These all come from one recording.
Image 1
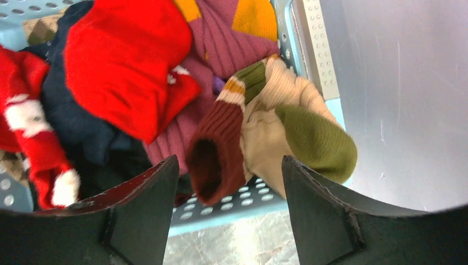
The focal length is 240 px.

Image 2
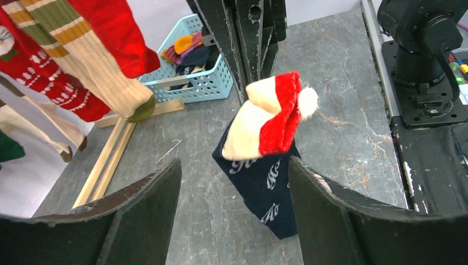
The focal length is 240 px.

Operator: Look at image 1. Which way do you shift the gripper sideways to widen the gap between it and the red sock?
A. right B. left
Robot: A
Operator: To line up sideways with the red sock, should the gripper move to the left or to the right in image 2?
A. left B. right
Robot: A
